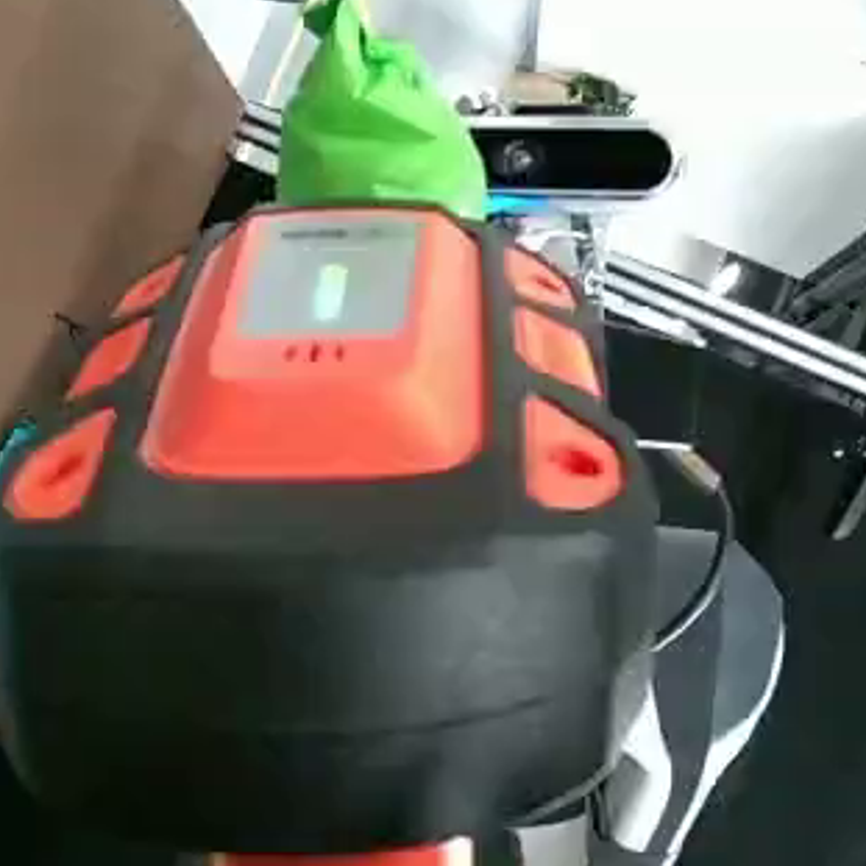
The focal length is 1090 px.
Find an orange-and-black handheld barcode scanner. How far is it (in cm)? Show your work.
Location: (318, 547)
Endpoints: (77, 814), (653, 498)
Apparent size = sqrt((653 - 77)^2 + (814 - 498)^2) = 657 px
Physical size ≈ 5.9 cm
Distance = focal length * physical size / apparent size = 1090 * 5.9 / 657 = 9.8 cm
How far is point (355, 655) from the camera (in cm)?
8.9
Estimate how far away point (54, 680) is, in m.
0.092
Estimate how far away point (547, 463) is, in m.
0.101
